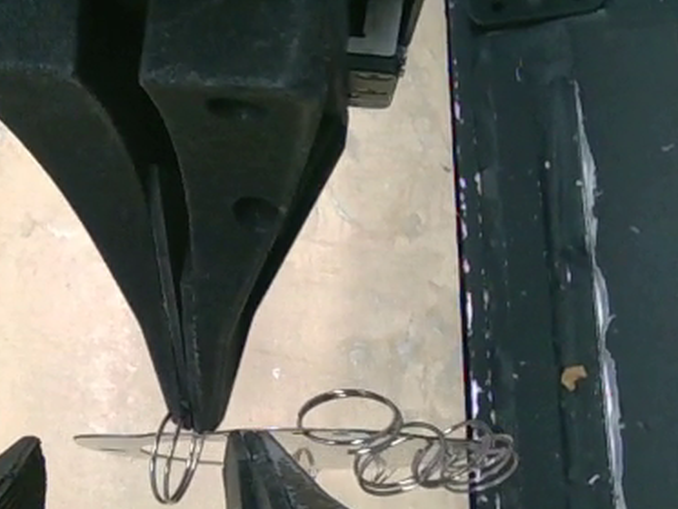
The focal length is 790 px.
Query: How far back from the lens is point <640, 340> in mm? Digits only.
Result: 404
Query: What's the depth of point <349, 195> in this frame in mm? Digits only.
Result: 452
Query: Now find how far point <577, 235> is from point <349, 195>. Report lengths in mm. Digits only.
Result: 118
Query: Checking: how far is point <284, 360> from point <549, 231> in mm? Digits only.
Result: 151
